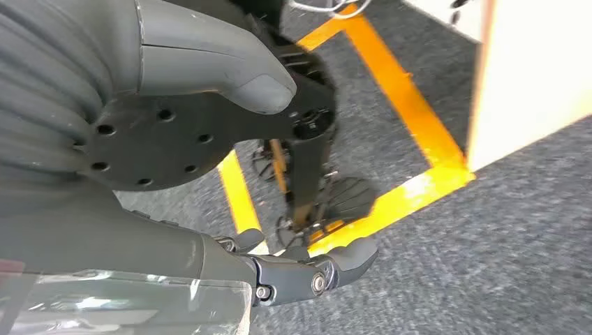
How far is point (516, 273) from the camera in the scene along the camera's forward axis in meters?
0.509

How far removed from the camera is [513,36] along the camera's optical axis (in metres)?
0.281

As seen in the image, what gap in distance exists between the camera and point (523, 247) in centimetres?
51.6

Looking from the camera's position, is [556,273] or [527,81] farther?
[556,273]

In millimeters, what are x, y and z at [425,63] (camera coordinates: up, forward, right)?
(253, 701, 306)

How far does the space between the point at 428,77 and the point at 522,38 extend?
1.369 ft

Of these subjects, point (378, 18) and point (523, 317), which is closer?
point (523, 317)

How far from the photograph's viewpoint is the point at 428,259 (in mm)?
570

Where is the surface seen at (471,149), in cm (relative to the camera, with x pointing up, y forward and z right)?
(3.7, 49.6, 29.3)

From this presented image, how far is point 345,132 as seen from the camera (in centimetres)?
74.2

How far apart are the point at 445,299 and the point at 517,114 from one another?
1.106 feet

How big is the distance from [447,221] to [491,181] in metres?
0.111

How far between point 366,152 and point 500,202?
27.9 centimetres

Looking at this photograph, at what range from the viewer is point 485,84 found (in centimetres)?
33.6

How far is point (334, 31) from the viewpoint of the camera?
848 millimetres

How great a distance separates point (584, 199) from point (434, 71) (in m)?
0.373

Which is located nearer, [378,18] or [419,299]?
[419,299]

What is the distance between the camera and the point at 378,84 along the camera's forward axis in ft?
2.426

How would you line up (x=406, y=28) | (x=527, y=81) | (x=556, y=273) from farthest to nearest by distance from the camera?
(x=406, y=28), (x=556, y=273), (x=527, y=81)

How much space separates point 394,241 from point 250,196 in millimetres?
382

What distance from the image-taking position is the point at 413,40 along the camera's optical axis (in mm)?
732

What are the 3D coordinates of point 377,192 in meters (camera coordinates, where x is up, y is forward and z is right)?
(-0.045, 0.655, 0.179)

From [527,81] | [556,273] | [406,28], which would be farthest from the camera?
[406,28]
